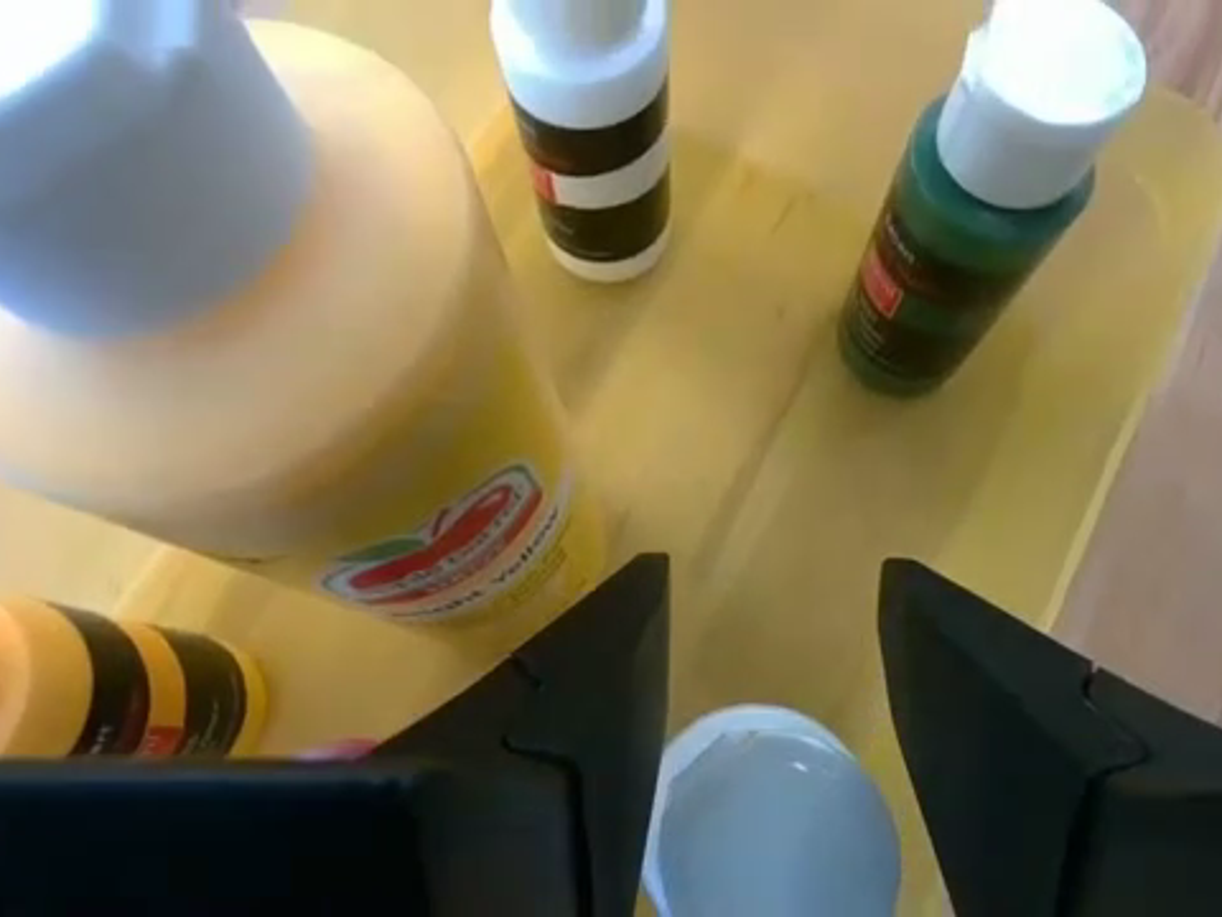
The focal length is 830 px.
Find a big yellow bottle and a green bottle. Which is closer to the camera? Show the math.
Big yellow bottle: at (220, 355), depth ≈ 6.2 cm
Green bottle: at (994, 177), depth ≈ 13.5 cm
Depths: 6.2 < 13.5
Closer: big yellow bottle
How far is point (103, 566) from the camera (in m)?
0.197
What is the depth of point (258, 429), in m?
0.065
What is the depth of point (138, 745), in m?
0.140
